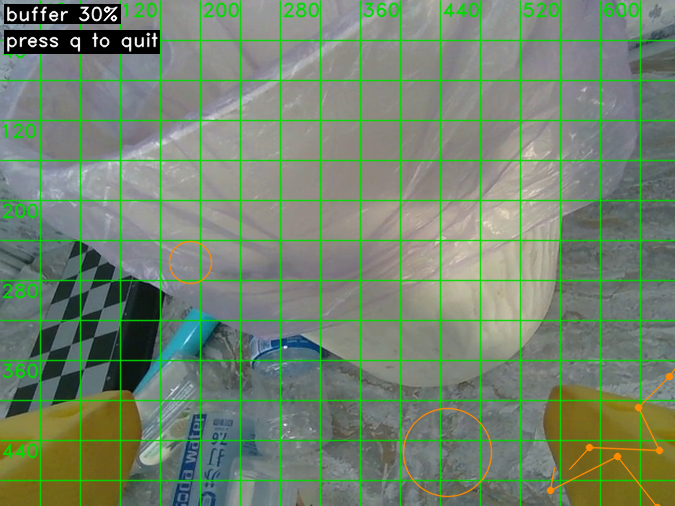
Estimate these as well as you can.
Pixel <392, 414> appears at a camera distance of 33.8 centimeters.
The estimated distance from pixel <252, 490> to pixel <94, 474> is 26.0 centimeters.
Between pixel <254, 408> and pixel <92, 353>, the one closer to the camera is pixel <254, 408>.
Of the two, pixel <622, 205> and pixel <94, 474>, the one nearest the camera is pixel <94, 474>.
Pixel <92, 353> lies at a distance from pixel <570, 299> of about 50.8 centimeters.
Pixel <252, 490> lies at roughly 30.1 centimeters from the camera.
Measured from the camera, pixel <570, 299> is 32.5 centimeters away.
